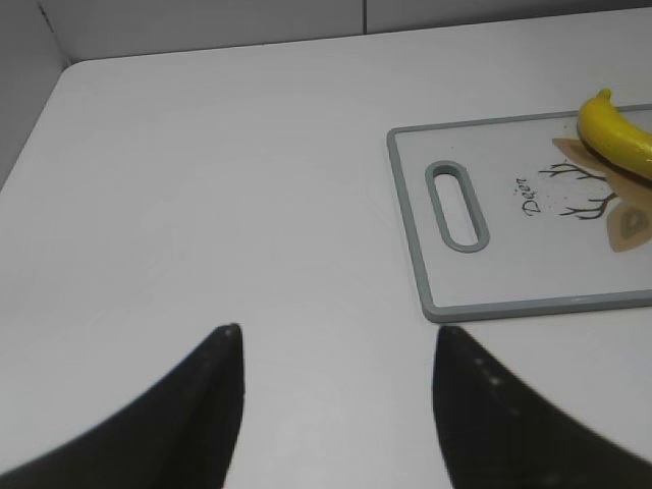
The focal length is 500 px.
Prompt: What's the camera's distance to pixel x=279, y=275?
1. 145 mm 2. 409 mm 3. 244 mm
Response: 2.

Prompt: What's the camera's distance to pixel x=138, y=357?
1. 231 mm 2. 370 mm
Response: 2.

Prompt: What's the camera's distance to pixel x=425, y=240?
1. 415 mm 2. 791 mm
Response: 1.

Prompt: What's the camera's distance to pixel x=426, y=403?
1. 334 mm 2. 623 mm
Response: 1.

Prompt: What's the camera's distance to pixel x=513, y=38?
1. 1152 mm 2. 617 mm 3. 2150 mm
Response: 2.

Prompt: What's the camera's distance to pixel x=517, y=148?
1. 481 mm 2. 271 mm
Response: 1.

